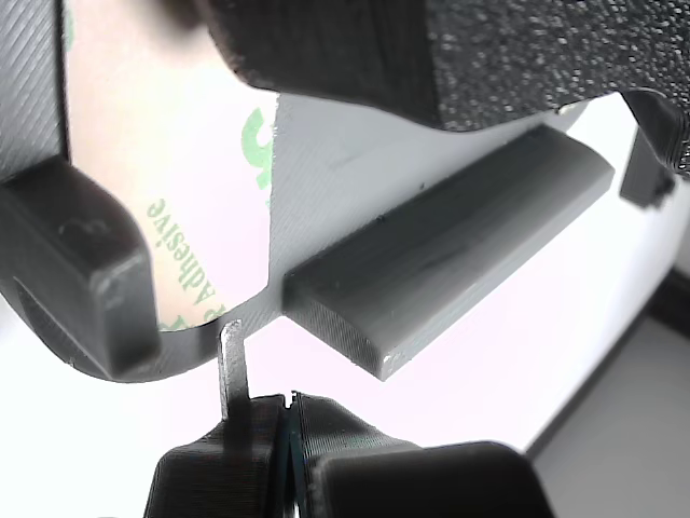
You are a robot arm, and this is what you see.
| the point at column 61, row 445 or the point at column 239, row 140 farther away | point at column 61, row 445 |
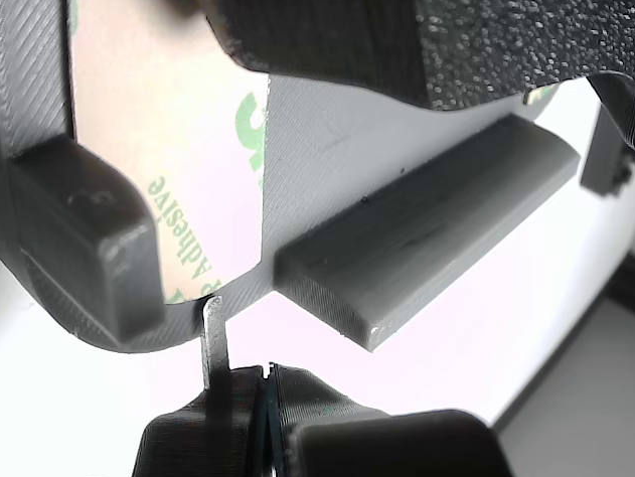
| the point at column 378, row 174 or the point at column 258, row 135 farther away | point at column 378, row 174 |
